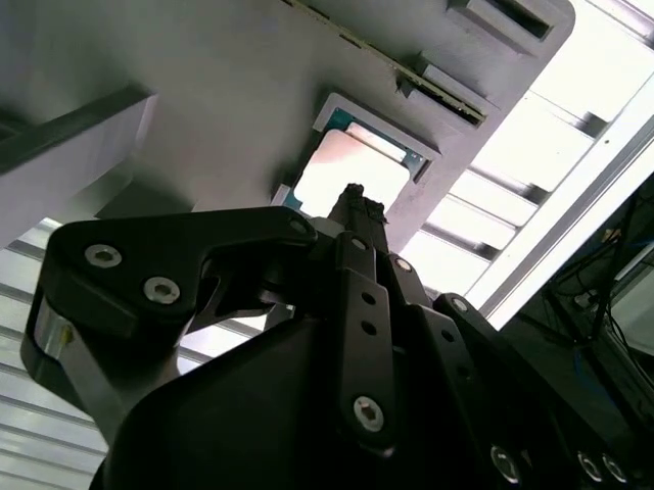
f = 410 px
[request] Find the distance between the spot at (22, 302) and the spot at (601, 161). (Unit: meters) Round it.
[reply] 0.35 meters
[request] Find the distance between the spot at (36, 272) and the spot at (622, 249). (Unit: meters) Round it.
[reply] 1.17 meters
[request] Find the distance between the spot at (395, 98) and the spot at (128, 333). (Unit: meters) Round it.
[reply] 0.15 meters
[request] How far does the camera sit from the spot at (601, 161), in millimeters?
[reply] 198 millimeters
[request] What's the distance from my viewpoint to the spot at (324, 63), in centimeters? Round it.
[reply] 17 centimeters
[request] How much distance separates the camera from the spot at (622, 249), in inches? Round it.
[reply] 39 inches
